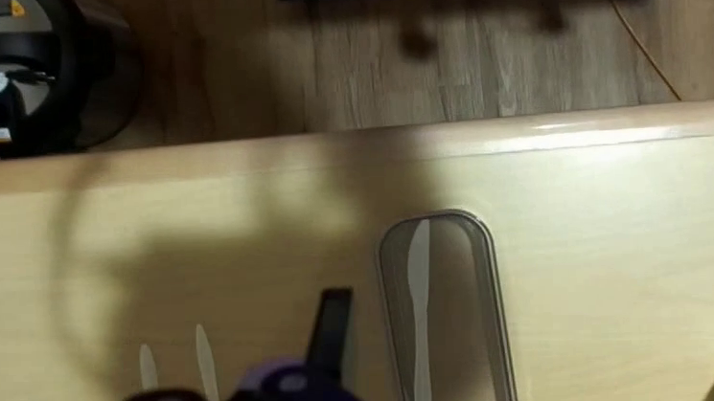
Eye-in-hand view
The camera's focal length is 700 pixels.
How far do you reckon the point at (x=247, y=92) is from the point at (x=315, y=26) in centimeters? Answer in a sentence. Taking depth into account, the point at (x=247, y=92) and the point at (x=315, y=26) are 16.8 cm apart.
how far away is the white plastic knife located at (x=420, y=302) from the camera in this shot
Use centimeters. Answer in a sentence. The range from the camera to the white plastic knife located at (x=420, y=302) is 51.3 cm.
From the viewpoint of this shot, is the point at (x=37, y=317) under 30 cm away? no
Need depth of the point at (x=315, y=26) from the camera. Use centimeters. Answer in a sentence. The camera sees the point at (x=315, y=26) at a depth of 126.8 cm.
Depth to the point at (x=426, y=286), please. Use centimeters. Answer in a sentence. The distance between the camera and the point at (x=426, y=286) comes out to 51.1 cm.
How far apart, point to point, are the point at (x=186, y=70) and the white plastic knife located at (x=420, y=302) in centimeters? Answer in a sentence. The actual distance between the point at (x=186, y=70) and the white plastic knife located at (x=420, y=302) is close to 91.6 cm.
